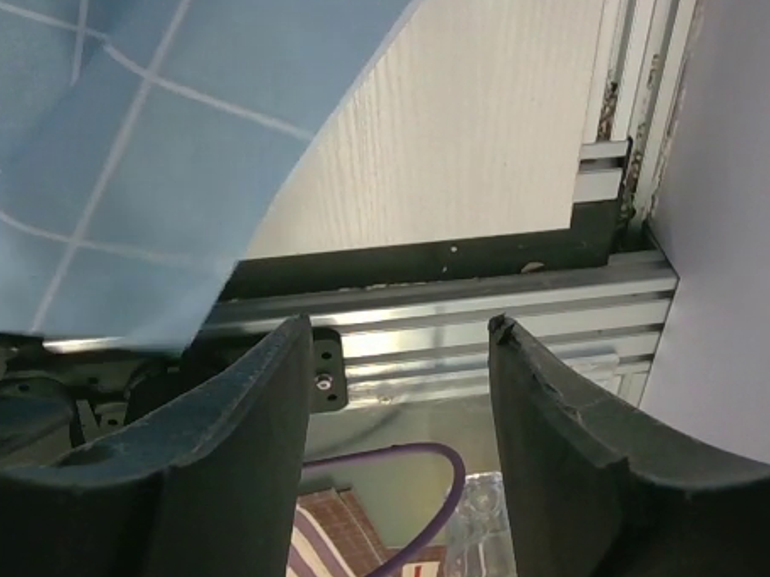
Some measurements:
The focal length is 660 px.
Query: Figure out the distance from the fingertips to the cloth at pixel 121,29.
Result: 18.3 centimetres
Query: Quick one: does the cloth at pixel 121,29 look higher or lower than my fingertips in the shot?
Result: higher
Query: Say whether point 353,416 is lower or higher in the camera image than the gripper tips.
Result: lower
